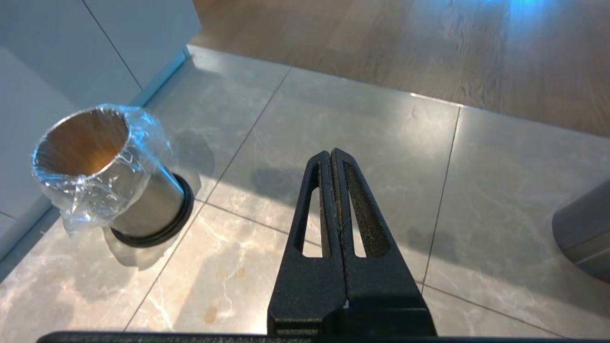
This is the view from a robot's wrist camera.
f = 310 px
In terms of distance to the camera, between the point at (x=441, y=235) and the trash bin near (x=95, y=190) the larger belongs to the point at (x=441, y=235).
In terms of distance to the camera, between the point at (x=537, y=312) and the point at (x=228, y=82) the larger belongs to the point at (x=228, y=82).
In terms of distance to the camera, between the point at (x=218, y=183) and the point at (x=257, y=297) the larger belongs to the point at (x=218, y=183).
